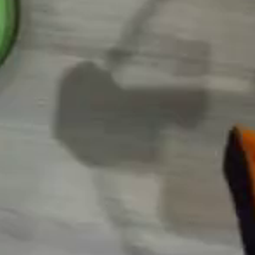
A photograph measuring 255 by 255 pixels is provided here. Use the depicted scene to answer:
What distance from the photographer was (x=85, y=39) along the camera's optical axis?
340 millimetres

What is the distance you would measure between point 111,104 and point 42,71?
42 mm

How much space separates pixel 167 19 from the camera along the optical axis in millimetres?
331

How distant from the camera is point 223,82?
13.11 inches

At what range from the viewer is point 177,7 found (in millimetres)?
329

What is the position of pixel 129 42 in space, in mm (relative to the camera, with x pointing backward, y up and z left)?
(-336, 45, 0)

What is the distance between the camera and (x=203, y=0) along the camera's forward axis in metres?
0.326

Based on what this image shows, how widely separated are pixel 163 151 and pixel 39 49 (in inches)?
3.46

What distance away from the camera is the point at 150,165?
0.348 metres

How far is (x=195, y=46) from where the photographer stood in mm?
331

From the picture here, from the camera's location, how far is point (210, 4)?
0.326 m

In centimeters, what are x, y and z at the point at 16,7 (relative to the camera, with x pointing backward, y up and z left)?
(-34.1, 6.6, 6.1)

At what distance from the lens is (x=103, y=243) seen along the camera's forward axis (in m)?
0.362

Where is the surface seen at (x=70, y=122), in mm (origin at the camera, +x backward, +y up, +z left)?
(-350, 3, 32)
